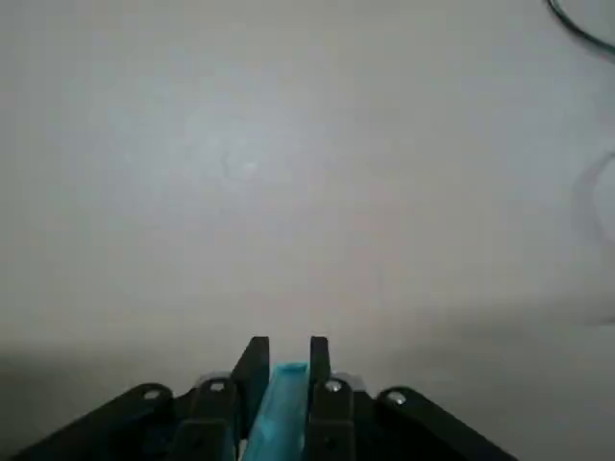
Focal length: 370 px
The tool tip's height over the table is 28 centimetres.
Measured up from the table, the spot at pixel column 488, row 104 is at 0 centimetres.
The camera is 43 centimetres above the table.
